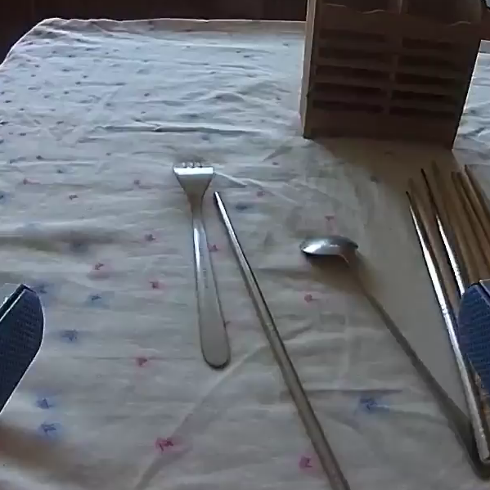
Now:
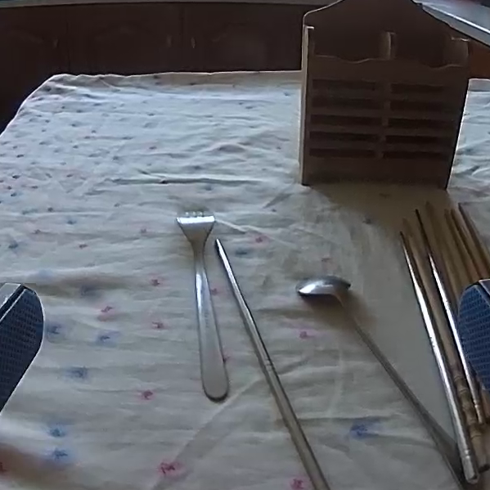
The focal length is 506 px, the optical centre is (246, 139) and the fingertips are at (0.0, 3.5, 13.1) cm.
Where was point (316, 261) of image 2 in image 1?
[319, 219]
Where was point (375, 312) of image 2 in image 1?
[382, 275]
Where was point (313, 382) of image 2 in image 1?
[319, 350]
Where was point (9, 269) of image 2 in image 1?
out of view
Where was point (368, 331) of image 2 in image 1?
[376, 296]
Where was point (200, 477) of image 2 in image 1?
[201, 454]
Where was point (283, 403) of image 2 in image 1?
[288, 373]
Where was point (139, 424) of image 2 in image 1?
[136, 395]
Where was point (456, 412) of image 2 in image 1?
[468, 386]
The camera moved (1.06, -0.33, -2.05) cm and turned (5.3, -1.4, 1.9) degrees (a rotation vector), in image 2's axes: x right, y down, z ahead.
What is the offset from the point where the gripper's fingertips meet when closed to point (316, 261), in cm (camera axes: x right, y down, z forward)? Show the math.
In image 1: (319, 219)
Lens distortion: small
Corrected for the turn = (319, 219) rotated by (-5.3, 1.4, -1.9) degrees = (337, 265)
Shift in x = 337 - 316 = 21 px
Pixels from centre = 337 - 246 = 91 px
Depth = (focal length × move right - pixels from centre × move ahead) / shift = (506 × 1.06 - 91 × (-2.05)) / 21 = (536.36 - (-186.55)) / 21 = 722.91 / 21 = 34.4 cm
Right of the camera ≈ 4.8 cm
Down from the camera ≈ 8.5 cm
Offset = (right, down, depth) - fingertips = (4.8, 8.5, 34.4) - (0.0, 3.5, 13.1) = (4.8, 5.0, 21.3) cm
Would closing now pinch that exact spot? no
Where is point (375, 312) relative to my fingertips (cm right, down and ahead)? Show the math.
In image 1: (382, 275)
Lens distortion: large, but it mostly cancels out here
Corrected for the turn = (382, 275) rotated by (-5.3, 1.4, -1.9) degrees = (405, 323)
Shift in x = 405 - 375 = 30 px
Pixels from centre = 405 - 246 = 159 px
Depth = (focal length × move right - pixels from centre × move ahead) / shift = (506 × 1.06 - 159 × (-2.05)) / 30 = (536.36 - (-325.95)) / 30 = 862.31 / 30 = 28.7 cm
Right of the camera ≈ 7.8 cm
Down from the camera ≈ 10.5 cm
Offset = (right, down, depth) - fingertips = (7.8, 10.5, 28.7) - (0.0, 3.5, 13.1) = (7.8, 7.0, 15.6) cm
Would closing now pinch that exact spot? no
